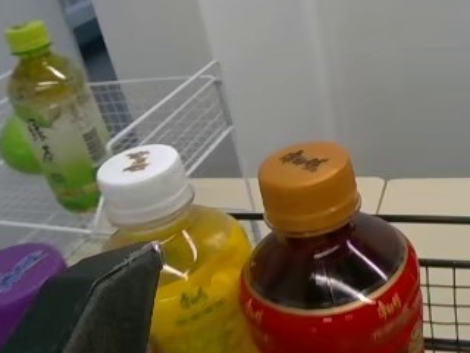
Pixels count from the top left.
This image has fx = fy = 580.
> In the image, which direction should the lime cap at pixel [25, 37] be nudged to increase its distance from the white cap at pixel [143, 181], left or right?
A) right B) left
B) left
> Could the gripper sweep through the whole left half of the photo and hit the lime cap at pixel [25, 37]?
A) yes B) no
A) yes
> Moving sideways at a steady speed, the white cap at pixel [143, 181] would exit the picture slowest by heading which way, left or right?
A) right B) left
A) right
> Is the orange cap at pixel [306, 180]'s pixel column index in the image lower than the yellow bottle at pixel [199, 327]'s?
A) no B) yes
A) no
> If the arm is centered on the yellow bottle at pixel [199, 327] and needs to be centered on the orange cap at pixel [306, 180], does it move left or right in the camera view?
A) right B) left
A) right
